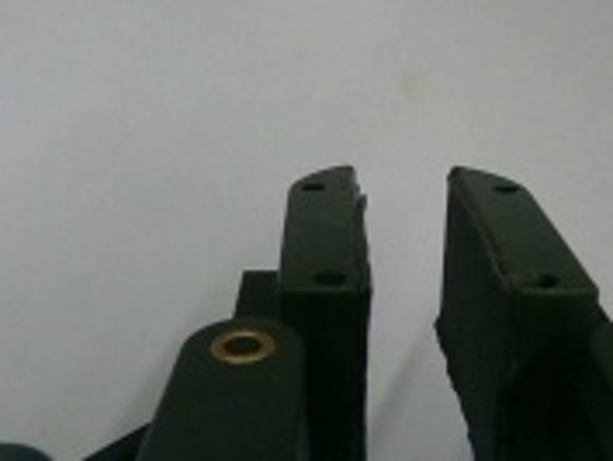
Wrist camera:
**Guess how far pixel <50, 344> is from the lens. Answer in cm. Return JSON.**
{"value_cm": 13.1}

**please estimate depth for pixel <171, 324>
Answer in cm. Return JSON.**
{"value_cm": 13.4}

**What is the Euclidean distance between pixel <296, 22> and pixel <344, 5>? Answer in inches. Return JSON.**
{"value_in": 0.5}

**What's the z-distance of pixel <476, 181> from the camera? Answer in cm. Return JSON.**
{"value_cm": 10.2}

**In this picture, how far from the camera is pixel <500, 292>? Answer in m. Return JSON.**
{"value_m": 0.081}

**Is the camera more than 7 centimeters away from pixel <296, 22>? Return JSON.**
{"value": true}

